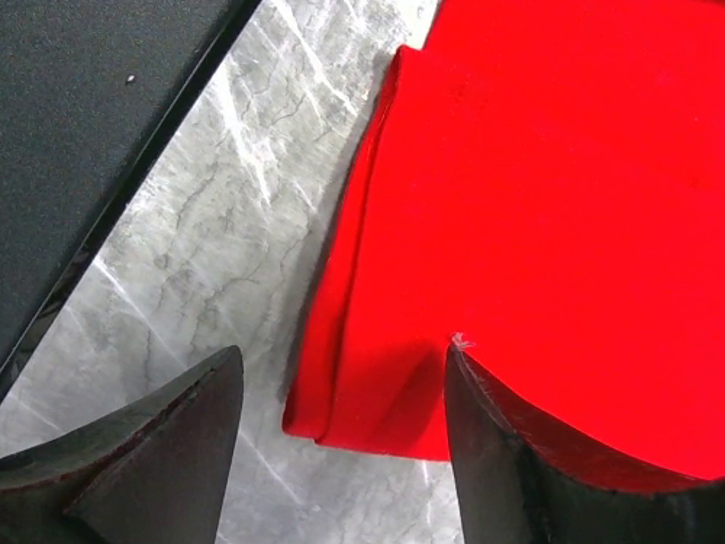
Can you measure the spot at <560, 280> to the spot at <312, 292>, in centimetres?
about 7.2 centimetres
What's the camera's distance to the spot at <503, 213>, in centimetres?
about 15.6 centimetres
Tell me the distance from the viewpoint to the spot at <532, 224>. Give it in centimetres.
about 15.9 centimetres
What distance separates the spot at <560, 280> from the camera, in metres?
about 0.165 metres
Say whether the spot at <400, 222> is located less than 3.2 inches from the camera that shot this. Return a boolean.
false
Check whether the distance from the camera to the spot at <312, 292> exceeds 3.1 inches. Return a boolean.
true
